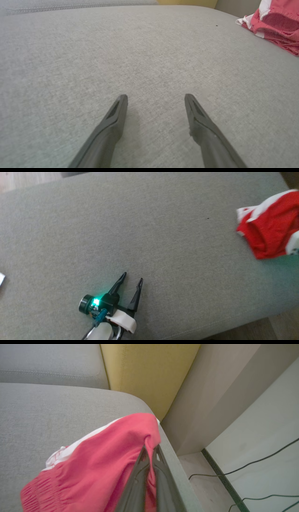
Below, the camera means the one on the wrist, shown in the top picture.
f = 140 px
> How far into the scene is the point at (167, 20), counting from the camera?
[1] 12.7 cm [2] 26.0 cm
2
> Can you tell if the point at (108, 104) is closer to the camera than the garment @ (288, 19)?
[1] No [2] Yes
2
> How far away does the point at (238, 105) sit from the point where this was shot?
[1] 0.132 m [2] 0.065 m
1
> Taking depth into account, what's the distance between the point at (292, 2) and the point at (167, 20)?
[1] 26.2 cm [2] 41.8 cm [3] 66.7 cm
1
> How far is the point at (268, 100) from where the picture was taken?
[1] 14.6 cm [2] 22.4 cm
1
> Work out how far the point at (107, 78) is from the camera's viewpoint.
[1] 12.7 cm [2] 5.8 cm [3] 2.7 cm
1
